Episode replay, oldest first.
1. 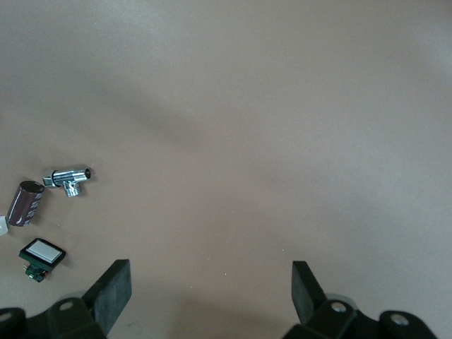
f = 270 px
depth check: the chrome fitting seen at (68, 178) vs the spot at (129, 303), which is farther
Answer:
My answer is the spot at (129, 303).
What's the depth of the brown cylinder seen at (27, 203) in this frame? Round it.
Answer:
Looks like 0.38 meters.
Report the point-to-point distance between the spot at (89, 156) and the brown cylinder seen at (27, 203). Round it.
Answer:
Somewhere around 0.11 meters.
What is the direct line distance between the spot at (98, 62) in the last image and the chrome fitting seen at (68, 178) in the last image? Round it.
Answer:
0.16 meters
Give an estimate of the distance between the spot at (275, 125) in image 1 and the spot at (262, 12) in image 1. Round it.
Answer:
Close to 0.14 meters.
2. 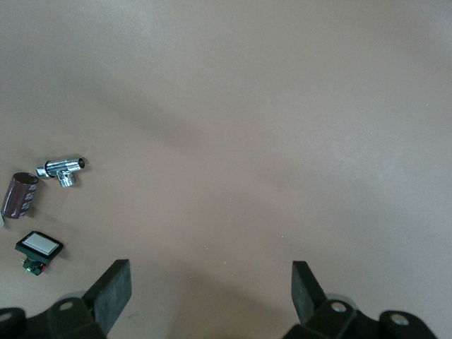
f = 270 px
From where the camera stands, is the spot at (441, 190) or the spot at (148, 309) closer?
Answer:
Closer: the spot at (441, 190)
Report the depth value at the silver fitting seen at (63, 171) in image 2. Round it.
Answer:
The depth is 0.37 meters.
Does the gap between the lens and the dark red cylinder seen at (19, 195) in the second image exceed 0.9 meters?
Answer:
No
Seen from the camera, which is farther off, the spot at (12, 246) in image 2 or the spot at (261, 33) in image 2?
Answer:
That's the spot at (12, 246) in image 2.
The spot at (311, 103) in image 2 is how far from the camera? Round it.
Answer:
I'd estimate 0.35 meters.
